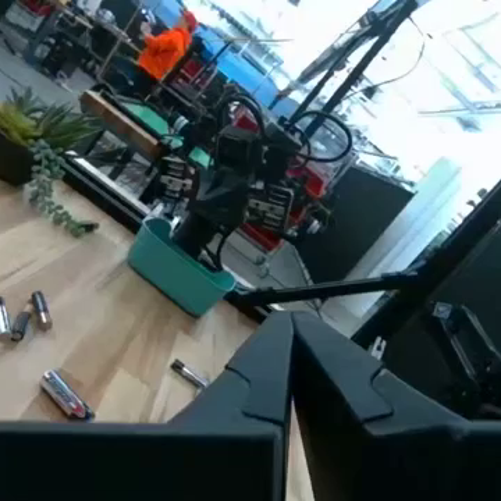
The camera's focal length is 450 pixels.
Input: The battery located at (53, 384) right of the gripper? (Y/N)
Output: N
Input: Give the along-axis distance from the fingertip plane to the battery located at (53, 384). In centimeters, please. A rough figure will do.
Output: About 19 cm.
